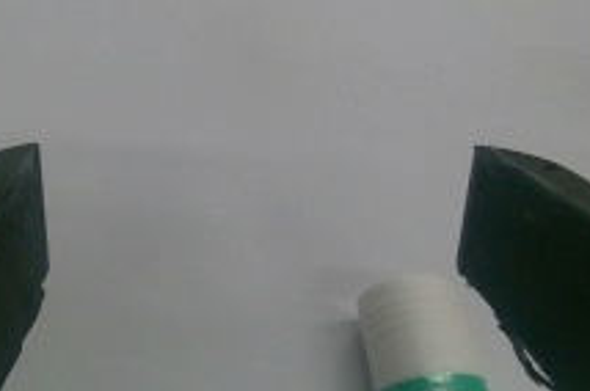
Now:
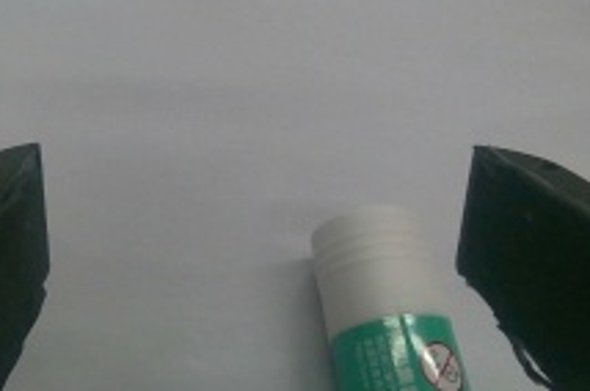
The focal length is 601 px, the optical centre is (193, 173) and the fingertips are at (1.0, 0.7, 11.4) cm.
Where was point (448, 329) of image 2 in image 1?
[484, 387]
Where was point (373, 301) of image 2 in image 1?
[417, 360]
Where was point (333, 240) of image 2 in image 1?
[378, 304]
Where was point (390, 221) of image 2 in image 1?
[429, 289]
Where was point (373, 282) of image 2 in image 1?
[416, 343]
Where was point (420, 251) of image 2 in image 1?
[457, 318]
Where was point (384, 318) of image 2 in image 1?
[427, 375]
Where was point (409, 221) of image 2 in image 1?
[446, 289]
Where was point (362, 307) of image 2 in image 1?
[407, 364]
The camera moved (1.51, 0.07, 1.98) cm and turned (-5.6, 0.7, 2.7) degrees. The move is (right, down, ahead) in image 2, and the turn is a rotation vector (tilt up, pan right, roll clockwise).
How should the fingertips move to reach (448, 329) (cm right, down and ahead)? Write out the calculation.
Same point in image 1: (484, 387)
Lens distortion: small
With the camera's turn undone = (484, 387) rotated by (5.6, -0.7, -2.7) degrees = (475, 309)
Disparity in x = 475 - 448 = 27 px
Pixels from centre = 475 - 193 = 282 px
Depth = (focal length * move right - pixels from centre * move ahead) / disparity = (601 * 1.51 - 282 * 1.98) / 27 = (907.51 - 558.36) / 27 = 349.15 / 27 = 12.9 cm
Right of the camera = (x - centre x) * depth / focal length = (448 - 193) * 12.9 / 601 = 5.5 cm
Down from the camera = (y - centre y) * depth / focal length = (329 - 173) * 12.9 / 601 = 3.3 cm
From the fingertips = (right, down, depth) - fingertips = (5.5, 3.3, 12.9) - (1.0, 0.7, 11.4) = (4.5, 2.6, 1.5) cm
Between the fingers? no
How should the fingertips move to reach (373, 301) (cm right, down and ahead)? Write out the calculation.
Same point in image 1: (417, 360)
Lens distortion: small
With the camera's turn undone = (417, 360) rotated by (5.6, -0.7, -2.7) degrees = (410, 286)
Disparity in x = 410 - 373 = 37 px
Pixels from centre = 410 - 193 = 217 px
Depth = (focal length * move right - pixels from centre * move ahead) / disparity = (601 * 1.51 - 217 * 1.98) / 37 = (907.51 - 429.66) / 37 = 477.85 / 37 = 12.9 cm
Right of the camera = (x - centre x) * depth / focal length = (373 - 193) * 12.9 / 601 = 3.9 cm
Down from the camera = (y - centre y) * depth / focal length = (301 - 173) * 12.9 / 601 = 2.7 cm
From the fingertips = (right, down, depth) - fingertips = (3.9, 2.7, 12.9) - (1.0, 0.7, 11.4) = (2.9, 2.0, 1.5) cm
Between the fingers? no
